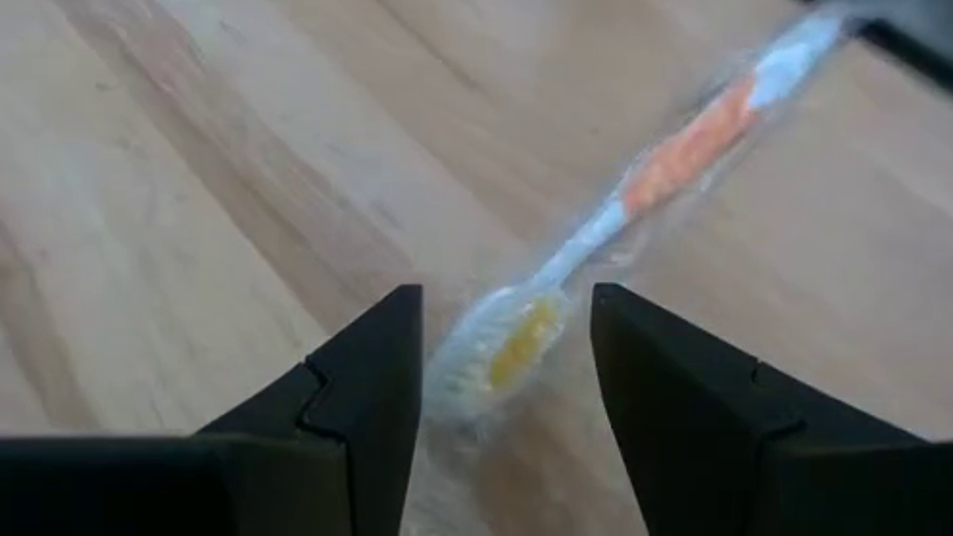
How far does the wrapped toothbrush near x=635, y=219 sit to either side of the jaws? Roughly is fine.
3 centimetres to the right

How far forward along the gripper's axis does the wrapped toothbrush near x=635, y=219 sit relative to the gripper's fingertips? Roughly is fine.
4 centimetres

